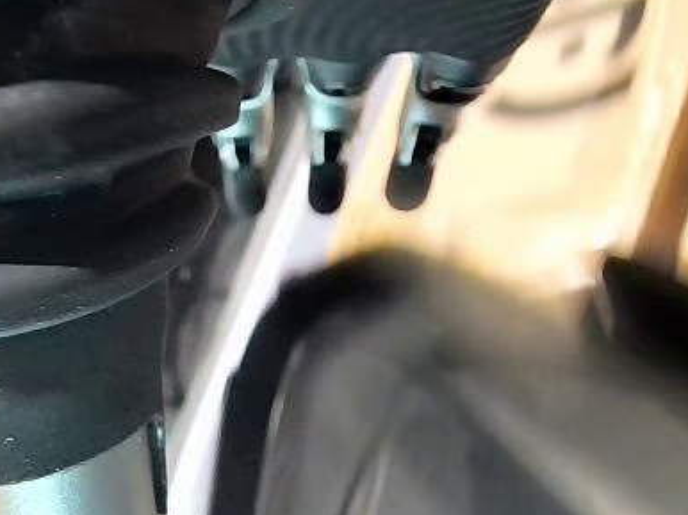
Query: Using depth, how far is the spot at (x=492, y=45) from the spot at (x=448, y=98)?
Result: 1.1 inches
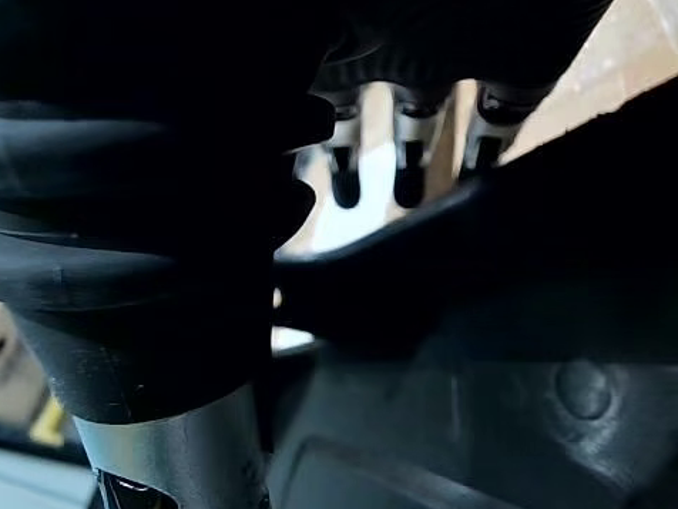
Query: Using depth, how far is the spot at (x=325, y=77) from the spot at (x=365, y=64)?
Result: 0.4 inches
